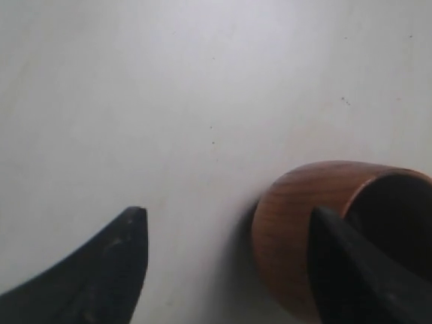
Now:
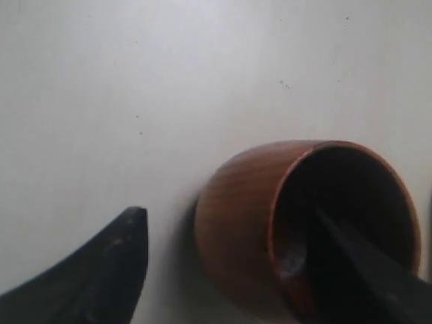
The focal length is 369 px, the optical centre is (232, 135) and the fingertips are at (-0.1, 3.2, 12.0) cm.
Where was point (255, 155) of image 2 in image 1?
[315, 176]
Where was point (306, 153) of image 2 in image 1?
[368, 181]
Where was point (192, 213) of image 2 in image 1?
[250, 217]
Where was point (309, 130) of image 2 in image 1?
[366, 147]
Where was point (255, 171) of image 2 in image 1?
[315, 192]
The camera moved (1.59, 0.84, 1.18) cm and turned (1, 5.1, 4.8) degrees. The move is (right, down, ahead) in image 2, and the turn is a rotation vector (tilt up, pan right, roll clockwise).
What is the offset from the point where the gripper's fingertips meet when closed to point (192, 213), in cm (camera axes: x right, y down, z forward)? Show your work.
Match in image 1: (250, 217)
Lens distortion: small
With the camera's turn undone = (250, 217) rotated by (-1, -5.1, -4.8) degrees = (224, 223)
Shift in x = 224 - 192 = 32 px
Pixels from centre = 224 - 232 = -8 px
Depth = (focal length * move right - pixels from centre * move ahead) / shift = (369 * 1.59 - (-8) * 1.18) / 32 = (586.71 - (-9.44)) / 32 = 596.15 / 32 = 18.6 cm
Right of the camera = (x - centre x) * depth / focal length = (192 - 232) * 18.6 / 369 = -2.0 cm
Down from the camera = (y - centre y) * depth / focal length = (213 - 135) * 18.6 / 369 = 3.9 cm
From the fingertips = (right, down, depth) - fingertips = (-2.0, 3.9, 18.6) - (-0.1, 3.2, 12.0) = (-1.9, 0.7, 6.6) cm
Between the fingers? no
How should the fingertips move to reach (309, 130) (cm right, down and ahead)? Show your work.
Match in image 1: (366, 147)
Lens distortion: small
With the camera's turn undone = (366, 147) rotated by (-1, -5.1, -4.8) degrees = (331, 143)
Shift in x = 331 - 309 = 22 px
Pixels from centre = 331 - 232 = 99 px
Depth = (focal length * move right - pixels from centre * move ahead) / shift = (369 * 1.59 - 99 * 1.18) / 22 = (586.71 - 116.82) / 22 = 469.89 / 22 = 21.4 cm
Right of the camera = (x - centre x) * depth / focal length = (309 - 232) * 21.4 / 369 = 4.5 cm
Down from the camera = (y - centre y) * depth / focal length = (130 - 135) * 21.4 / 369 = -0.3 cm
From the fingertips = (right, down, depth) - fingertips = (4.5, -0.3, 21.4) - (-0.1, 3.2, 12.0) = (4.6, -3.5, 9.4) cm
Between the fingers? no
